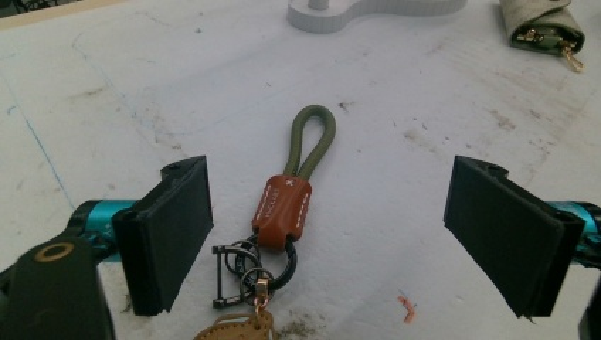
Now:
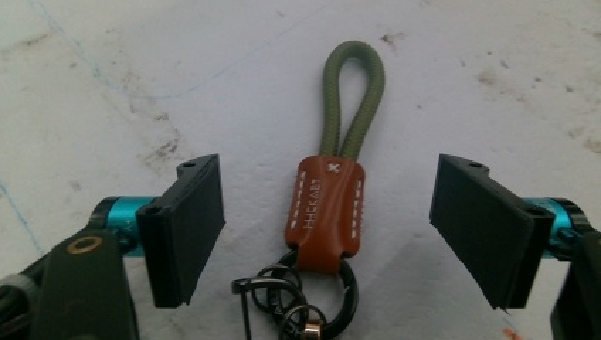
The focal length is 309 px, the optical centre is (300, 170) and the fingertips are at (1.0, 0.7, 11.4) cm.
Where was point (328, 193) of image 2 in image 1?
[283, 198]
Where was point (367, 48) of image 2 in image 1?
[325, 110]
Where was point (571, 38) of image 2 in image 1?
[474, 113]
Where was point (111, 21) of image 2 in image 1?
[148, 82]
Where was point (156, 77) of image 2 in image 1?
[176, 120]
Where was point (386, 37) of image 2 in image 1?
[342, 104]
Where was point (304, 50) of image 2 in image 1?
[281, 109]
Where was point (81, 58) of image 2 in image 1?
[124, 105]
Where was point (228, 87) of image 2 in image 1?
[226, 130]
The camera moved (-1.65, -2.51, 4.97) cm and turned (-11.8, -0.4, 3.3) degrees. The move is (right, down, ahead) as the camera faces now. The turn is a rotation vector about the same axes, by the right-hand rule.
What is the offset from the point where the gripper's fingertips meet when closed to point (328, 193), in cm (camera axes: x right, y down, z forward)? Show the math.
Match in image 1: (283, 198)
Lens distortion: small
Without the rotation = (283, 198) rotated by (11.8, 0.4, -3.3) degrees = (285, 135)
Disparity in y = 135 − 193 = -58 px
Pixels from centre = 135 − 170 = -35 px
Depth = (focal length × move down − pixels from centre × move ahead) ÷ disparity = (309 × (-2.51) − (-35) × 4.97) ÷ (-58) = (-775.59 − (-173.95)) ÷ (-58) = -601.64 ÷ (-58) = 10.4 cm
Right of the camera = (x − centre x) × depth ÷ focal length = (328 − 300) × 10.4 ÷ 309 = 0.9 cm
Down from the camera = (y − centre y) × depth ÷ focal length = (193 − 170) × 10.4 ÷ 309 = 0.8 cm
Offset = (right, down, depth) − fingertips = (0.9, 0.8, 10.4) − (1.0, 0.7, 11.4) = (-0.1, 0.1, -1.0) cm
Is that point where the fingertips would close? yes
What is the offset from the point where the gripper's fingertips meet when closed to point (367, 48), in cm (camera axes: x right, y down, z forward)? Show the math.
Match in image 1: (325, 110)
Lens distortion: small
Without the rotation = (325, 110) rotated by (11.8, 0.4, -3.3) degrees = (323, 39)
Disparity in x = 323 − 367 = -44 px
Pixels from centre = 323 − 300 = 23 px
Depth = (focal length × move right − pixels from centre × move ahead) ÷ disparity = (309 × (-1.65) − 23 × 4.97) ÷ (-44) = (-509.85 − 114.31) ÷ (-44) = -624.16 ÷ (-44) = 14.2 cm
Right of the camera = (x − centre x) × depth ÷ focal length = (367 − 300) × 14.2 ÷ 309 = 3.1 cm
Down from the camera = (y − centre y) × depth ÷ focal length = (48 − 170) × 14.2 ÷ 309 = -5.6 cm
Offset = (right, down, depth) − fingertips = (3.1, -5.6, 14.2) − (1.0, 0.7, 11.4) = (2.1, -6.3, 2.8) cm
Is that point where the fingertips would close? no
